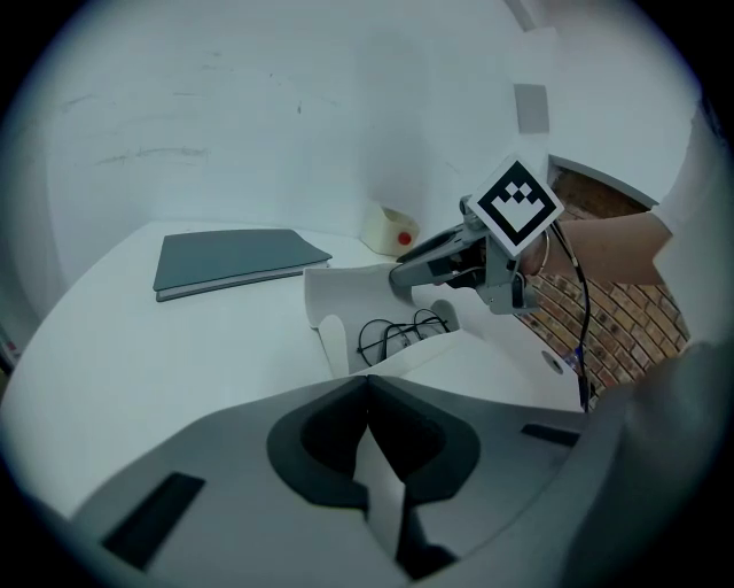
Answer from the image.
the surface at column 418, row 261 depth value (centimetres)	17
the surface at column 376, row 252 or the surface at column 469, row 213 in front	surface at column 469, row 213
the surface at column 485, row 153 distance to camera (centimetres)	48
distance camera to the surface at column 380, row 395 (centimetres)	9
